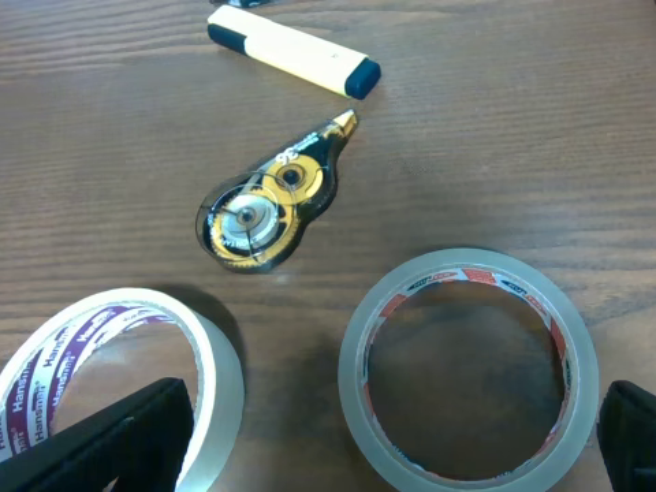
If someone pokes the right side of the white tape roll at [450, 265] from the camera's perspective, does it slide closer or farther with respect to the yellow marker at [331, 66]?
Closer.
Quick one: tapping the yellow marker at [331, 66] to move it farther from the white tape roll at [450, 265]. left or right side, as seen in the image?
Right.
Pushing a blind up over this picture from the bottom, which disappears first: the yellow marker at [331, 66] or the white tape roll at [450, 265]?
The white tape roll.
